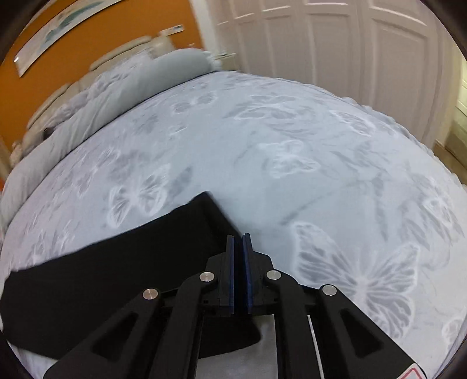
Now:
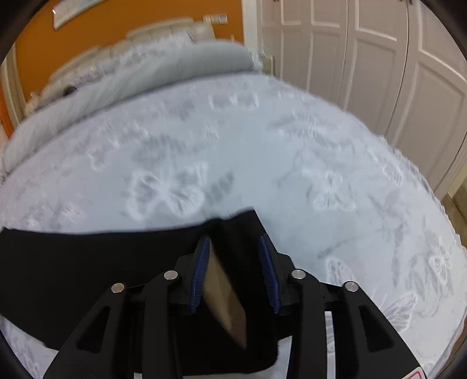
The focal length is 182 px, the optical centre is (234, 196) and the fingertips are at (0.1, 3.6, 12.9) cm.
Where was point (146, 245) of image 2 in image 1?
[120, 246]
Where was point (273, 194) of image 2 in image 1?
[230, 173]
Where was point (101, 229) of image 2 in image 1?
[88, 243]
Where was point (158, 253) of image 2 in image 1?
[129, 250]
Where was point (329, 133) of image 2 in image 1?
[286, 106]
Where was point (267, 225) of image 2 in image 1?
[224, 203]
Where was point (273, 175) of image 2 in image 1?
[230, 157]
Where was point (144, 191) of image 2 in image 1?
[119, 203]
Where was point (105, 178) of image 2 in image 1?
[88, 201]
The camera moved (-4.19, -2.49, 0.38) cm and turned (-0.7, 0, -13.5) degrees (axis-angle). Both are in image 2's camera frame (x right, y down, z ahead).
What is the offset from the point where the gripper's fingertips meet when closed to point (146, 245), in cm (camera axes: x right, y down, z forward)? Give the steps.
Match in image 1: (120, 246)
Lens distortion: too large to triangulate
Depth: about 15.1 cm
Right of the camera: about -8.3 cm
Down from the camera: about 4.6 cm
From the fingertips = (right, down, depth) - fingertips = (-8.3, 4.6, 15.1) - (0.1, 3.6, 12.9) = (-8.4, 1.0, 2.2) cm
Between the fingers? no
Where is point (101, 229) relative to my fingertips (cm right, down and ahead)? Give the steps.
Match in image 1: (88, 243)
Lens distortion: too large to triangulate
Depth: about 17.6 cm
Right of the camera: about -16.4 cm
Down from the camera: about 4.1 cm
From the fingertips = (right, down, depth) - fingertips = (-16.4, 4.1, 17.6) - (0.1, 3.6, 12.9) = (-16.5, 0.5, 4.7) cm
Between the fingers? no
